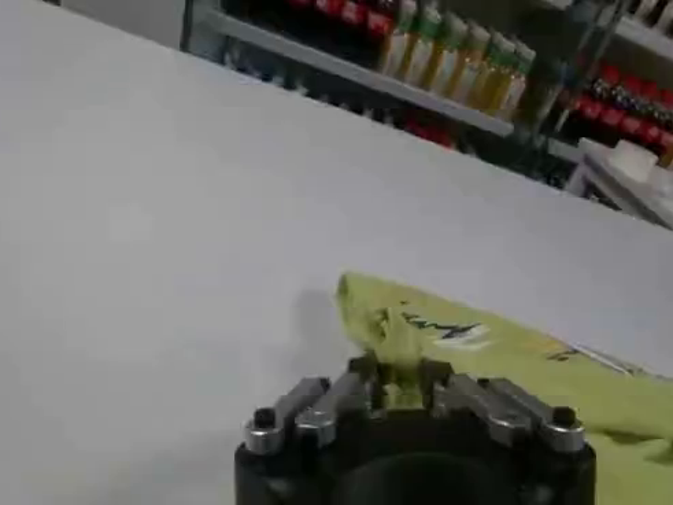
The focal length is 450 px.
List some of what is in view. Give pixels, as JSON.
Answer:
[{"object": "fabric", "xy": [392, 350]}]

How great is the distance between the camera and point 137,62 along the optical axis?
0.509 metres

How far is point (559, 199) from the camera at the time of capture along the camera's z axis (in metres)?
0.606

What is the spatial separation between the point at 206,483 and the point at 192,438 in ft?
0.062

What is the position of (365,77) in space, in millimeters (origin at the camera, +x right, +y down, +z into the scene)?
(81, -478, 1239)

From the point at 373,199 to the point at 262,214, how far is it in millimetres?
121

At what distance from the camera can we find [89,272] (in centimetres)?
23.3

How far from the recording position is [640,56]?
4.680 feet

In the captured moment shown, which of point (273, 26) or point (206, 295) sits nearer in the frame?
point (206, 295)

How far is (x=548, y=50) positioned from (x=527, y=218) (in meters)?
0.969

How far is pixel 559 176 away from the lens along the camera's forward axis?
145.9 centimetres

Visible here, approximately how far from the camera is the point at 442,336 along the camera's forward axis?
0.251 m

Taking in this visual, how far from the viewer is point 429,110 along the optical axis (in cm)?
144.9

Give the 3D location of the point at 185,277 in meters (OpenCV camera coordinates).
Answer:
(-0.080, 0.014, 0.250)

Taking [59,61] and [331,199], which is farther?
[59,61]

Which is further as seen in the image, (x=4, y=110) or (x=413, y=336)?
(x=4, y=110)

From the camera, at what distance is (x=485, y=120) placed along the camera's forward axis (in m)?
1.287

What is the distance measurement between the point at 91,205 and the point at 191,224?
0.056 metres
